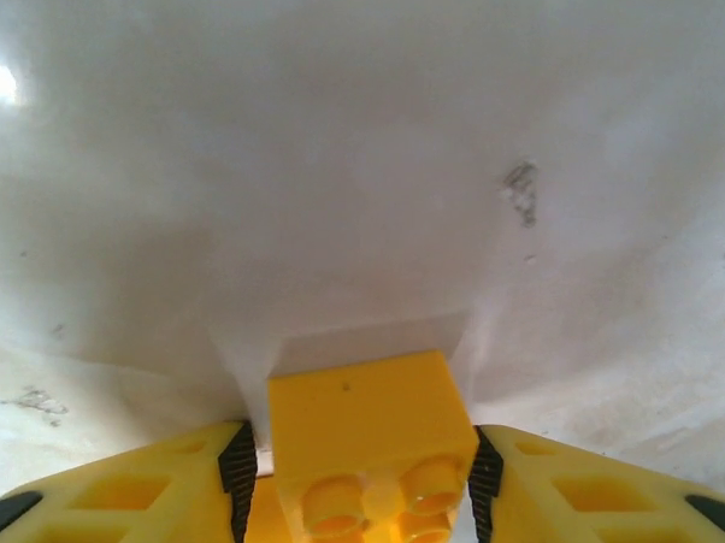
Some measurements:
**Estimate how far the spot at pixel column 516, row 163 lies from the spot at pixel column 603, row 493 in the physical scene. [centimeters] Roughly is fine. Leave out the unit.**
5

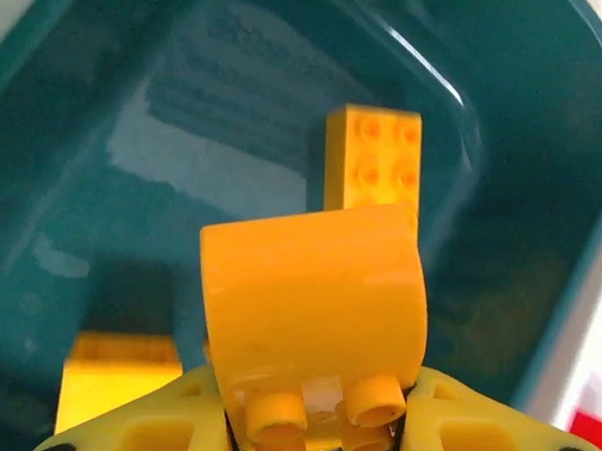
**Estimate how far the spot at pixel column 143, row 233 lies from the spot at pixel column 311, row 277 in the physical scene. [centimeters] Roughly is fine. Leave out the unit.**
11

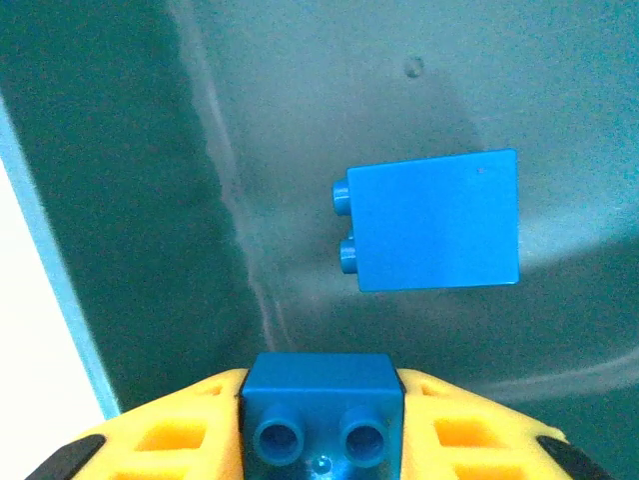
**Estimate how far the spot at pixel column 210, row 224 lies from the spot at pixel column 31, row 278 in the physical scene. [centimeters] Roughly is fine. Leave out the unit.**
9

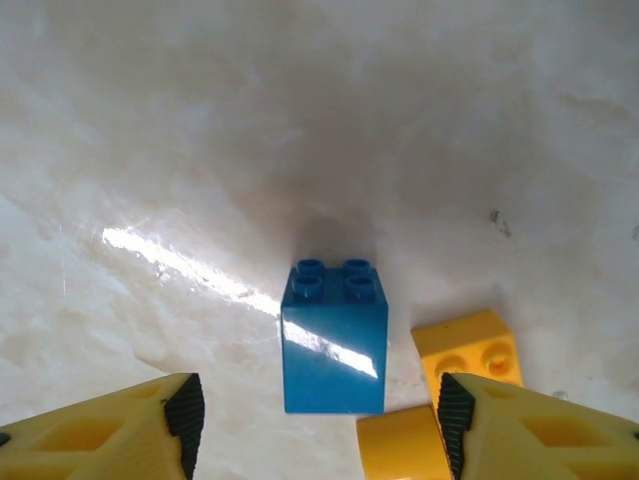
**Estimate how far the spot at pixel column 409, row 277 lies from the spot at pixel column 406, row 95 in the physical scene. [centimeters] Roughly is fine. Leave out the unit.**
6

